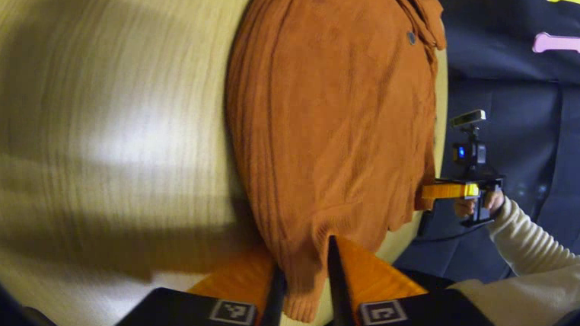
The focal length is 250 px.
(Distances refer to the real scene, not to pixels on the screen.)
The vector from pixel 251,174 to pixel 514,108 has a length of 129 centimeters.
Between pixel 259,110 and pixel 496,63, the nearer to the camera turns out to be pixel 259,110.
The front-to-back separation from pixel 262,116 back to pixel 463,7 is 29 centimeters.
